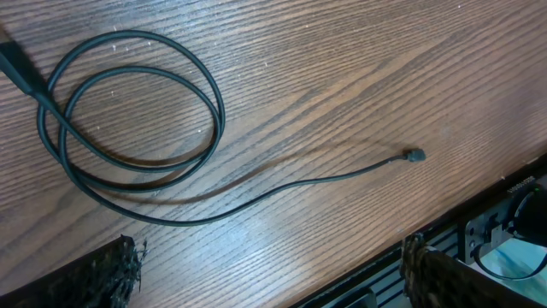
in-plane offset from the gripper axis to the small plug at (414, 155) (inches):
5.5 right and 2.0 down
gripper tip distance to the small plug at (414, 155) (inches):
9.2
